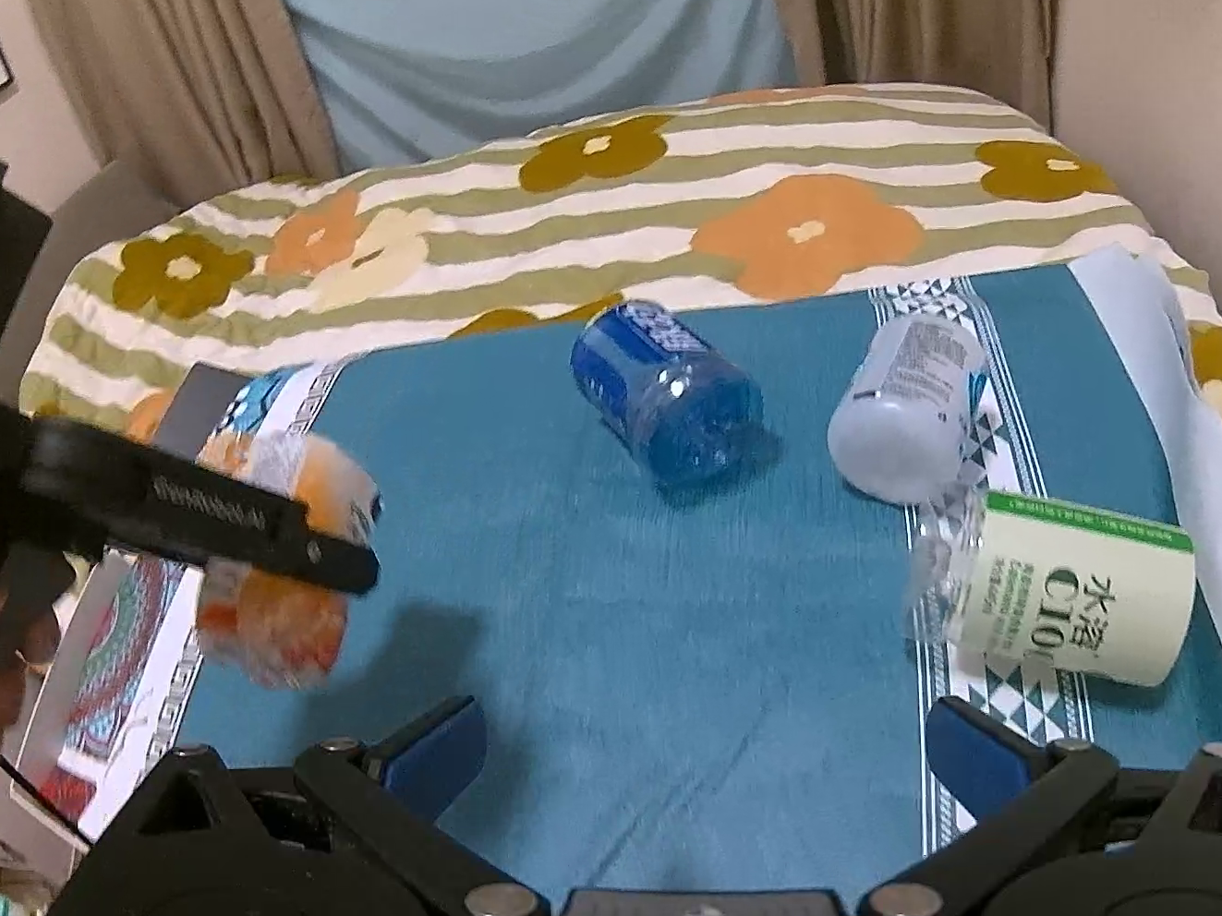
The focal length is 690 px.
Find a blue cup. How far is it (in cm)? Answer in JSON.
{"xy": [663, 397], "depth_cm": 28.6}
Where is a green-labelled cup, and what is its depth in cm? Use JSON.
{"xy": [1078, 590], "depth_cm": 19.8}
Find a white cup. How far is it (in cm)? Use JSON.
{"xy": [913, 404], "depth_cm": 25.5}
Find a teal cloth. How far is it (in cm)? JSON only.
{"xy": [653, 618], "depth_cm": 28.8}
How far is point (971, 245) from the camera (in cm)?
65.0
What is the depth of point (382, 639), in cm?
30.6
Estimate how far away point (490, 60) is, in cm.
117.4
